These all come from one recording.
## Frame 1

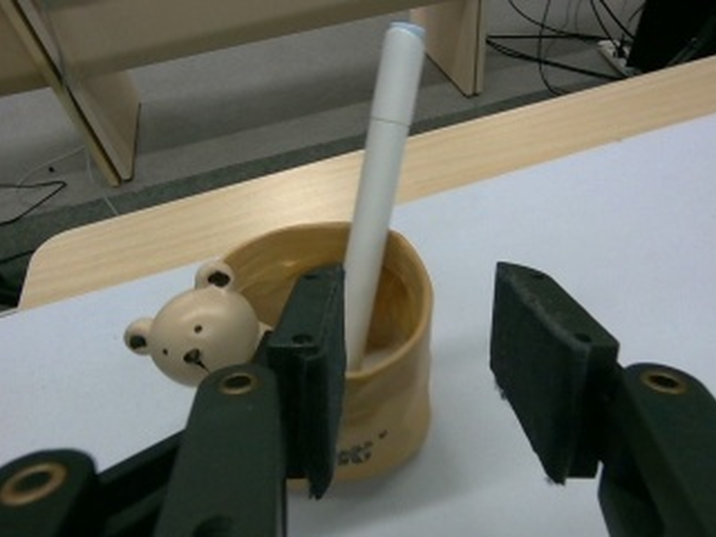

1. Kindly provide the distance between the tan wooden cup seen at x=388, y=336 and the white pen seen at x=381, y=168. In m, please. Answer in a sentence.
The distance from the tan wooden cup seen at x=388, y=336 to the white pen seen at x=381, y=168 is 0.082 metres.
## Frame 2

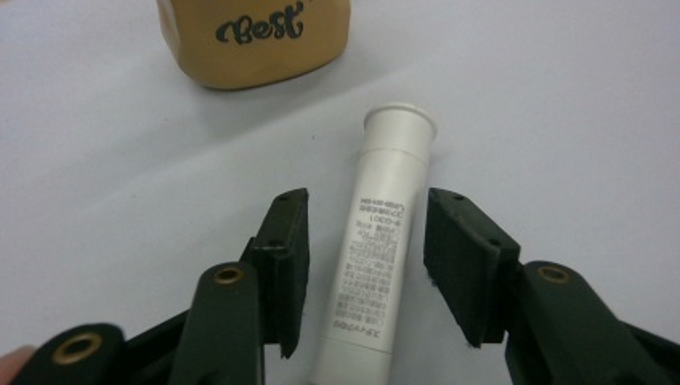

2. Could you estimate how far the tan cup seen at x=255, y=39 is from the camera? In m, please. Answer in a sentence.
The picture puts the tan cup seen at x=255, y=39 at a depth of 0.132 metres.
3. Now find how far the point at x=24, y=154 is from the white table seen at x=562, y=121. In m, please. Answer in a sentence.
The direct distance between the white table seen at x=562, y=121 and the point at x=24, y=154 works out to 0.229 metres.
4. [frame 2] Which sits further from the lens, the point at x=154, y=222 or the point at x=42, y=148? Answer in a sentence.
In terms of distance to the camera, between the point at x=42, y=148 and the point at x=154, y=222 the larger belongs to the point at x=42, y=148.
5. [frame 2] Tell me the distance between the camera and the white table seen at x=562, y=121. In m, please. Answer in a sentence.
The camera sees the white table seen at x=562, y=121 at a depth of 0.142 metres.
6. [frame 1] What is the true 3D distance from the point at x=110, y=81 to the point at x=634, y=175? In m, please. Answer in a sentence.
The point at x=634, y=175 lies at a distance from the point at x=110, y=81 of about 1.799 metres.
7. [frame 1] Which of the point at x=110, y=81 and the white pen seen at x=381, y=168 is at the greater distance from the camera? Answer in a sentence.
Of the point at x=110, y=81 and the white pen seen at x=381, y=168, the camera is farther from the point at x=110, y=81.
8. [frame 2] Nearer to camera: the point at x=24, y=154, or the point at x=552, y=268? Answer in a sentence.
Comparing how far the point at x=24, y=154 and the point at x=552, y=268 are from the camera, the nearer is the point at x=552, y=268.
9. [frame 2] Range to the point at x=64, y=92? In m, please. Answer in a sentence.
The z-distance from the camera to the point at x=64, y=92 is 0.167 metres.
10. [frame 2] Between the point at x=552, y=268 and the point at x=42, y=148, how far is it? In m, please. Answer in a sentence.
Between the point at x=42, y=148 and the point at x=552, y=268, the distance is 0.194 metres.
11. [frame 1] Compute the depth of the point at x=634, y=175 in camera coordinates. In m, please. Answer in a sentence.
The distance from the camera to the point at x=634, y=175 is 0.292 metres.
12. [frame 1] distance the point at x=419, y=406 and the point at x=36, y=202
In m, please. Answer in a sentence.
The straight-line distance between the point at x=419, y=406 and the point at x=36, y=202 is 1.747 metres.
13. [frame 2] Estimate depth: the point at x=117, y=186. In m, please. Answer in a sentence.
The estimated depth of the point at x=117, y=186 from the camera is 0.140 metres.
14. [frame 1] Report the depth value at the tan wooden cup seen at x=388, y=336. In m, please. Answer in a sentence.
The z-distance from the camera to the tan wooden cup seen at x=388, y=336 is 0.212 metres.
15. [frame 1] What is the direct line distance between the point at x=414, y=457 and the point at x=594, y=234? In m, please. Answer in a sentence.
The estimated distance from the point at x=594, y=234 to the point at x=414, y=457 is 0.160 metres.
